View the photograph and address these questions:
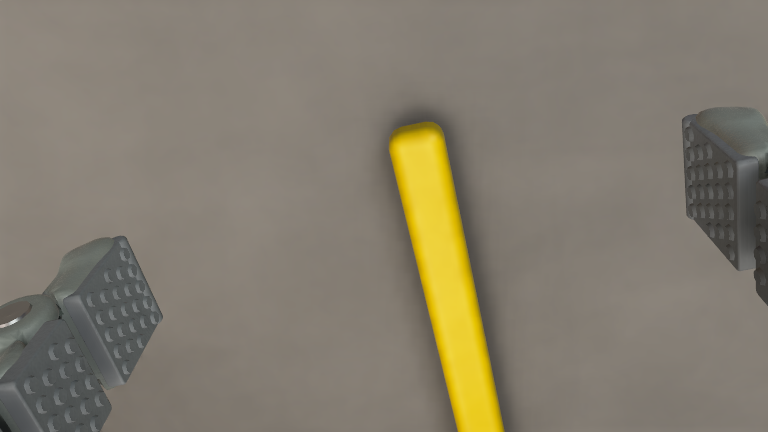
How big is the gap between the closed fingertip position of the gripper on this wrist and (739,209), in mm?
64

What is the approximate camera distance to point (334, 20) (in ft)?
0.709

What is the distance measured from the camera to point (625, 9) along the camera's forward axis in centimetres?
21.2

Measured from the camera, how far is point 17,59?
22.5 cm

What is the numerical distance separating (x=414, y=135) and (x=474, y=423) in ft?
0.391

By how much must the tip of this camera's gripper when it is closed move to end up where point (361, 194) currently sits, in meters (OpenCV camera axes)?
(-0.011, -0.009, 0.093)

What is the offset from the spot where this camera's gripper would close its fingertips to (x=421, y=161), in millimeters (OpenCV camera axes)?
(8, -19, 72)

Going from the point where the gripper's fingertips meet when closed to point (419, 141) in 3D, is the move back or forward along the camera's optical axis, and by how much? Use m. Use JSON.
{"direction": "forward", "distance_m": 0.069}

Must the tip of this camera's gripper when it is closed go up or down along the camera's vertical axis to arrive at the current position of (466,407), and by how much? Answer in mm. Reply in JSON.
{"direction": "down", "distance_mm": 71}

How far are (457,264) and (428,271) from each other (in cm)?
1.0

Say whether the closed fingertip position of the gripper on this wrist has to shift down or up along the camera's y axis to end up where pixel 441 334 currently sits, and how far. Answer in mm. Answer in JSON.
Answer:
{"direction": "down", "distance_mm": 41}

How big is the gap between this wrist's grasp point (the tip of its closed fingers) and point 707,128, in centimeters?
6.2

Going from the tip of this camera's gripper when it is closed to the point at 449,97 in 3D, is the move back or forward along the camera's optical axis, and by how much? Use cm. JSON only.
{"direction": "forward", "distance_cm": 7.6}

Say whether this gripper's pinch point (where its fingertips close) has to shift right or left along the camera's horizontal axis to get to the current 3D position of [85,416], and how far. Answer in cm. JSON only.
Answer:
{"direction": "left", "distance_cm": 5.7}

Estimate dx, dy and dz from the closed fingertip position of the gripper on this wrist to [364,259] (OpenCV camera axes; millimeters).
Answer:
(-11, 14, 105)

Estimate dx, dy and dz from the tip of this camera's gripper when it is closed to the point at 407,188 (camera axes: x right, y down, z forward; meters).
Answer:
(0.004, -0.010, 0.077)

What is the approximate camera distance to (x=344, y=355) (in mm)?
275

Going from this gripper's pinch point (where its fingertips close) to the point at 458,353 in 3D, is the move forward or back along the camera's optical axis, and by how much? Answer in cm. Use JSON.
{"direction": "forward", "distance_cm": 10.6}

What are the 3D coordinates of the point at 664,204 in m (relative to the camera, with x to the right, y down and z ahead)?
(0.096, -0.004, 0.241)
